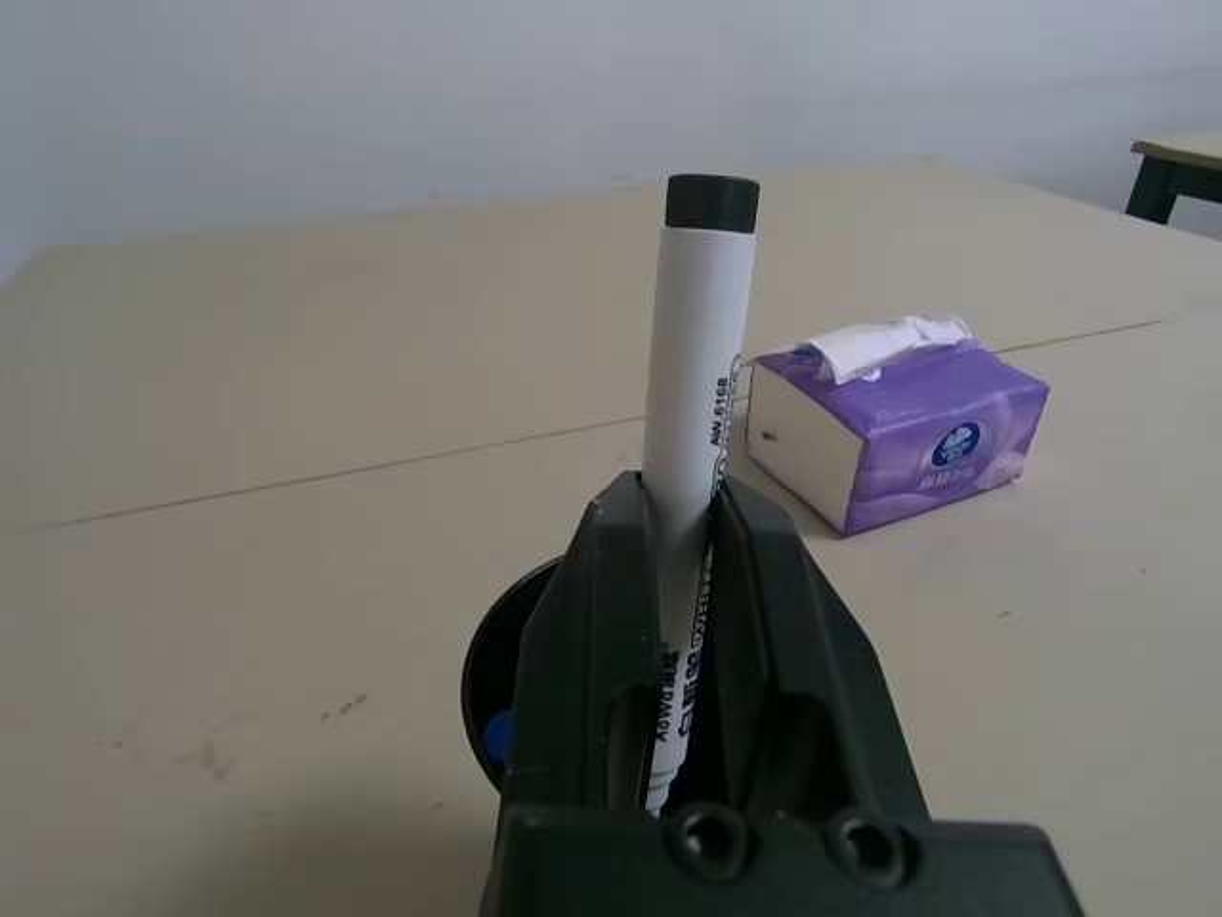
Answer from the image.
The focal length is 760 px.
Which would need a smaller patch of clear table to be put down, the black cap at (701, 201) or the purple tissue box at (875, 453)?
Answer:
the black cap
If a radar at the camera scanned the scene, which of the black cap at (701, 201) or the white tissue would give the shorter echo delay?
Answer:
the black cap
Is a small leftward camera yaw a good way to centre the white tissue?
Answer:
no
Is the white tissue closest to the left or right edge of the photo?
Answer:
right
